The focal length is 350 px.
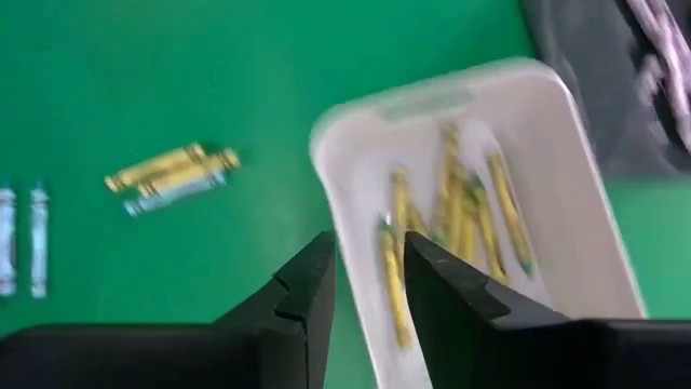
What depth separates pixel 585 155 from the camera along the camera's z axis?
0.604 feet

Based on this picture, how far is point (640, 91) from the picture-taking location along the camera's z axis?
24.5 centimetres

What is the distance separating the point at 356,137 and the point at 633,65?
0.209 m

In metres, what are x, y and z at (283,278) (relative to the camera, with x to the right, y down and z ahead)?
(-0.012, 0.018, 0.074)

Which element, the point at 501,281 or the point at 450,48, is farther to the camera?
the point at 450,48

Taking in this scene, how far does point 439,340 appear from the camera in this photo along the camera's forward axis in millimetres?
79

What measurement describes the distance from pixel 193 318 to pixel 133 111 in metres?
0.167

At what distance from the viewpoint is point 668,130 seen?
0.244 meters

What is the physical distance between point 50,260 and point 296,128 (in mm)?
215

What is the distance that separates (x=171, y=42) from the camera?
280 mm

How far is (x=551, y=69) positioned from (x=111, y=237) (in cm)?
35.5

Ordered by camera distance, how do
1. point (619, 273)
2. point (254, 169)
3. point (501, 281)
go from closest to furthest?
point (619, 273), point (501, 281), point (254, 169)

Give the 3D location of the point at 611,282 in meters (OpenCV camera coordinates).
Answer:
(0.146, 0.049, 0.188)

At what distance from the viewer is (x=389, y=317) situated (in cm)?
24.7

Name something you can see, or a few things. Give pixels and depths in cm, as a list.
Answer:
- white tray (561, 185): 21.1 cm

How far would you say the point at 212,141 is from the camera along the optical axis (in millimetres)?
270

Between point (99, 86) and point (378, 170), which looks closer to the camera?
point (378, 170)

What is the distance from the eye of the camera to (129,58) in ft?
0.919
